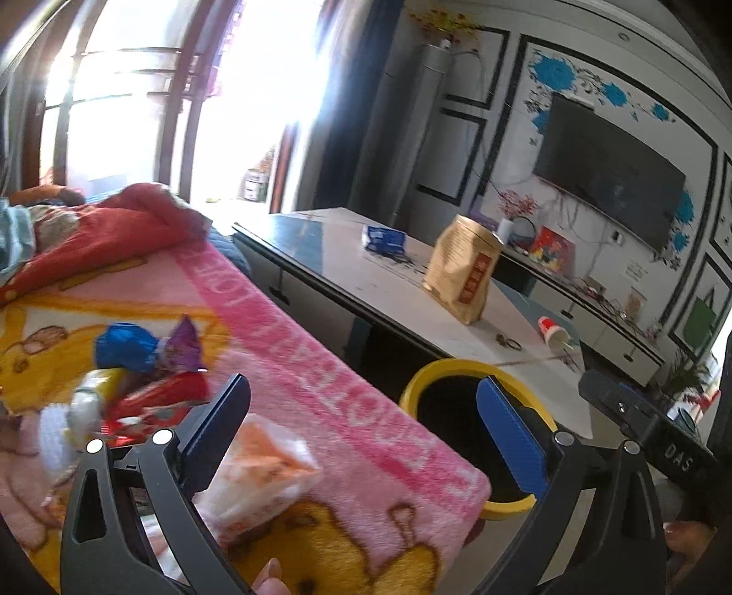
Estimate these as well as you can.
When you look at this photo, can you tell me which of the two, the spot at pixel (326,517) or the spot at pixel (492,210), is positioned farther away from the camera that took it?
the spot at pixel (492,210)
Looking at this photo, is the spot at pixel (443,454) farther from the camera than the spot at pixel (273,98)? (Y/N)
N
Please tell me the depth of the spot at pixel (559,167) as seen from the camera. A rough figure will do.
around 1.5 meters
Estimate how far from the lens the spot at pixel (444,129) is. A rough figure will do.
around 2.0 meters
